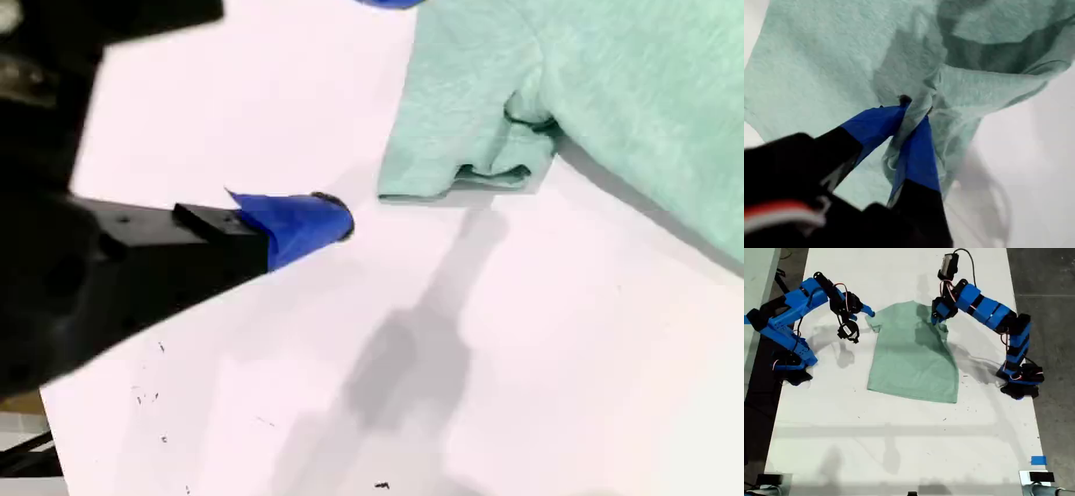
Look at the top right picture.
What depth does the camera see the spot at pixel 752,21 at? 27.2 centimeters
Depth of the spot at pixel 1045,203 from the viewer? 21.9 centimeters
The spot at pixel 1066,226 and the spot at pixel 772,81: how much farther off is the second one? 7.4 centimeters
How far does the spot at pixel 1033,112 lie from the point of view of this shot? 20.0 centimeters
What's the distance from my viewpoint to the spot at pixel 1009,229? 24.0 centimeters
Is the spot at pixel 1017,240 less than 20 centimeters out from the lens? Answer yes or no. no
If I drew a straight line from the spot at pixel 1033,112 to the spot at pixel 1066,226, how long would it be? 10.5 centimeters
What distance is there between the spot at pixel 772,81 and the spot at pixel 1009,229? 29.4 centimeters
